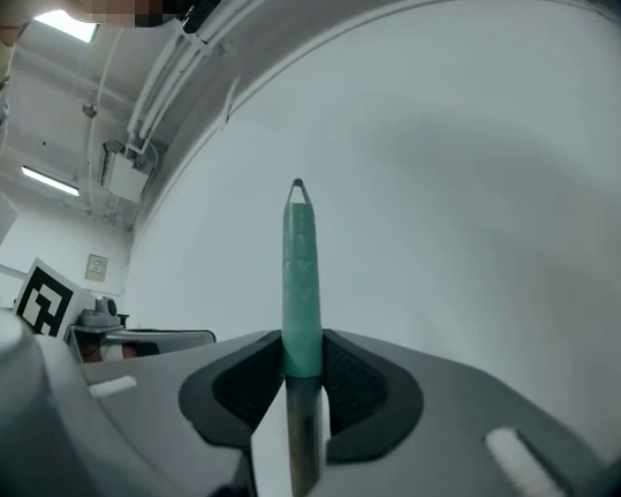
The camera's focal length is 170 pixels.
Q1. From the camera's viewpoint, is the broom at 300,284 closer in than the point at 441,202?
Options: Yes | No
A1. Yes

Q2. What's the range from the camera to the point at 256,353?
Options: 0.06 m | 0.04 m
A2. 0.06 m

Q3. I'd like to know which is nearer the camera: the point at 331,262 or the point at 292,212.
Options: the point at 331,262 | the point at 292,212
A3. the point at 292,212

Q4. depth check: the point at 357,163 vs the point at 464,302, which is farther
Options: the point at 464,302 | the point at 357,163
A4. the point at 357,163

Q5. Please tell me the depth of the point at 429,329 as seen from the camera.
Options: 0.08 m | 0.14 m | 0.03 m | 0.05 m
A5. 0.14 m

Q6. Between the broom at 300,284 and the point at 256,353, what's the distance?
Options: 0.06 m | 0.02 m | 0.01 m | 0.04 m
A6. 0.04 m

